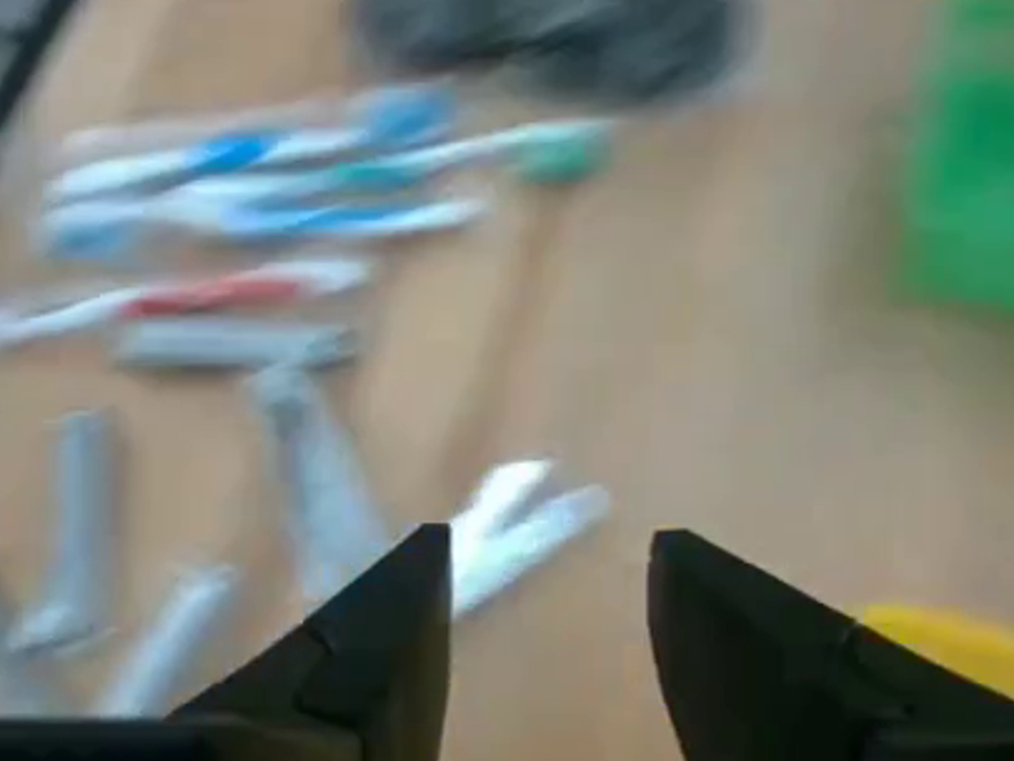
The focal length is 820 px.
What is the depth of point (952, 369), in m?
0.249
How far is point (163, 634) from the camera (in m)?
0.248
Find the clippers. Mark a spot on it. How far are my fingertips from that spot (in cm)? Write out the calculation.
Where the fingertips would meet: pixel (544, 559), depth ≈ 10.9 cm
Clippers: pixel (291, 466), depth ≈ 26.6 cm
Ahead = object depth − fingertip depth = 26.6 − 10.9 = 15.7 cm
Right of the fingertips ≈ -6.7 cm
Down from the fingertips ≈ -0.3 cm
Total distance = √(ahead² + right² + down²) = √(15.7² + (-6.7)² + (-0.3)²) = 17.1 cm
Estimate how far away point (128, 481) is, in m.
0.272
